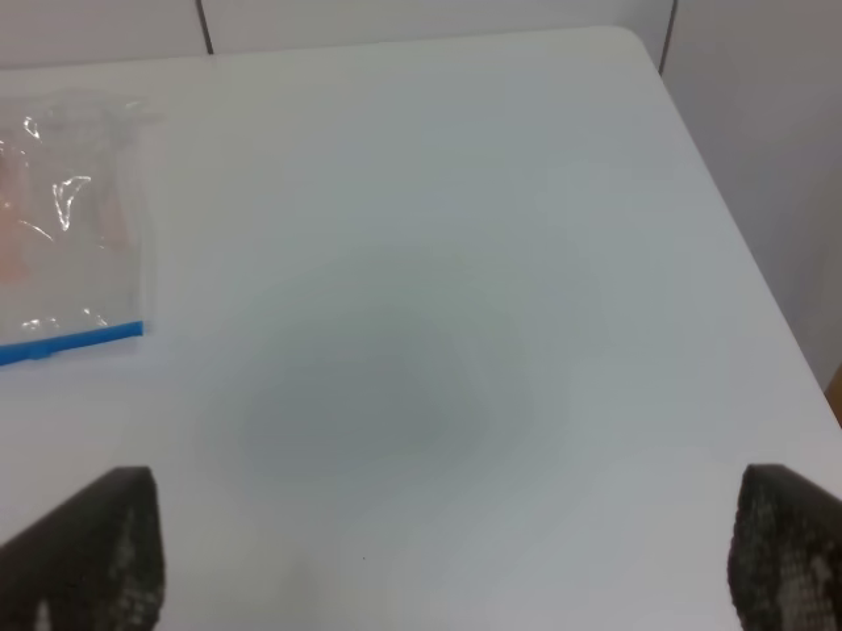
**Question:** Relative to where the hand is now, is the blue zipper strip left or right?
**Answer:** left

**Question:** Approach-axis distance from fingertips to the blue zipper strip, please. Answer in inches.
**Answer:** 12.7 inches forward.

